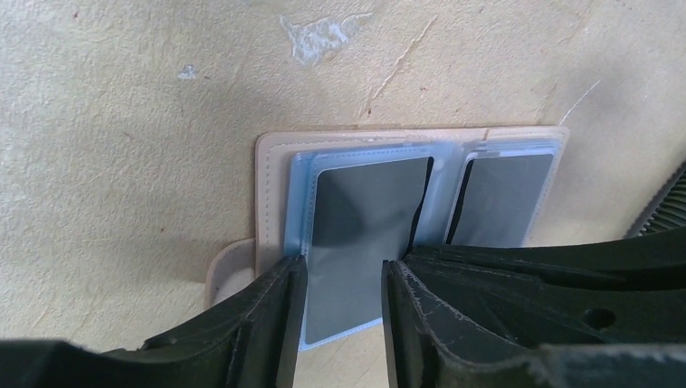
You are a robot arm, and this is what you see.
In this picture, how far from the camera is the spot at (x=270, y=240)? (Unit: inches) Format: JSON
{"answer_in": 5.9}
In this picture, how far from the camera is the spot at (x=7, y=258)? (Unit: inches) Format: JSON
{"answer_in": 4.6}
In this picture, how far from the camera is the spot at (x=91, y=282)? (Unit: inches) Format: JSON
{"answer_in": 5.1}
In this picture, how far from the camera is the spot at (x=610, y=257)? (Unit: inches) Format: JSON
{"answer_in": 5.4}
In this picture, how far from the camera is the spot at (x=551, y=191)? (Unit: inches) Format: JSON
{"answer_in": 8.8}
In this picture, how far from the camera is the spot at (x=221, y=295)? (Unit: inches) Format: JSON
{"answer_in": 6.1}
